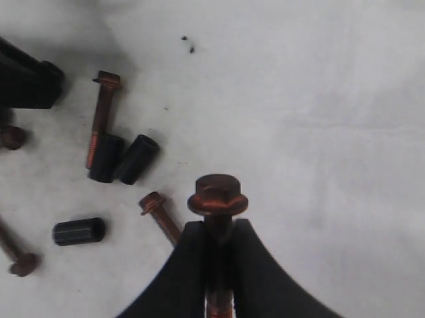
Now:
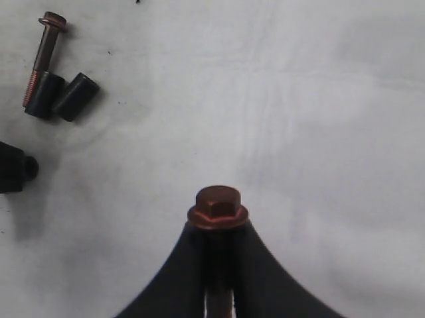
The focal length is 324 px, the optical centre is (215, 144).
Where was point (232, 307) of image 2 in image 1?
moved
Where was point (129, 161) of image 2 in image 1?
hidden
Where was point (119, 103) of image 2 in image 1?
[179, 165]
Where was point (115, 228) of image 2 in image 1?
hidden
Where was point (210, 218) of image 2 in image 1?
moved
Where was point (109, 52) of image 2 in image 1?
[166, 108]
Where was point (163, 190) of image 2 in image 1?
hidden
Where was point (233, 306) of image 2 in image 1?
moved
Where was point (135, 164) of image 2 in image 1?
hidden
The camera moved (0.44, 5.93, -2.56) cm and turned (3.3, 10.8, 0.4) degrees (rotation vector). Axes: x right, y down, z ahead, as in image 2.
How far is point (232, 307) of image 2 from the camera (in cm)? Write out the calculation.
Same point in image 1: it moved, so can't triangulate
Depth by eye ~ 11.2 cm
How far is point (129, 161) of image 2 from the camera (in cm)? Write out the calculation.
Same point in image 1: hidden, so can't triangulate
Depth by eye ~ 24.0 cm
